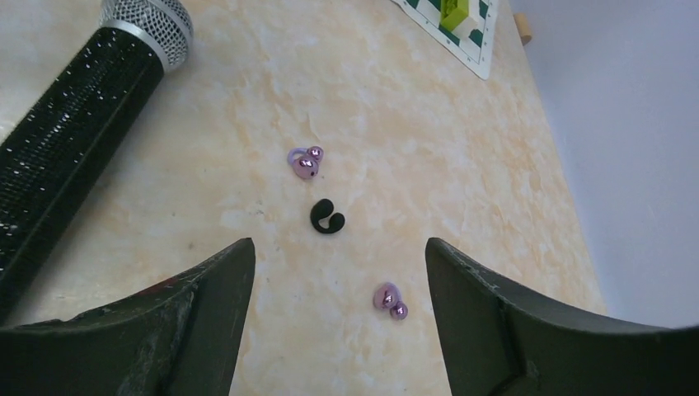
forward gap from the jaw tips along the approach axis to the black microphone at column 59, row 146 ... 48 mm
the black microphone at column 59, row 146 offset from gripper (L/R) ... 134 mm to the left
